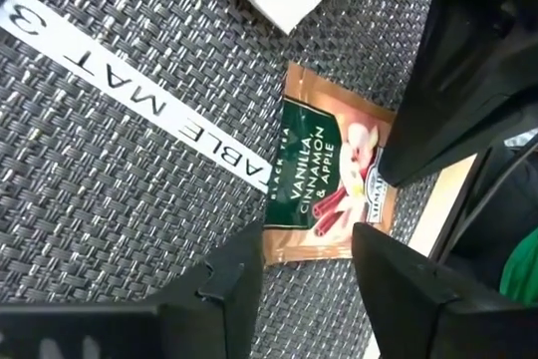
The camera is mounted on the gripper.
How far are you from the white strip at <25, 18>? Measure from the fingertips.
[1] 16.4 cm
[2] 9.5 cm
[2]

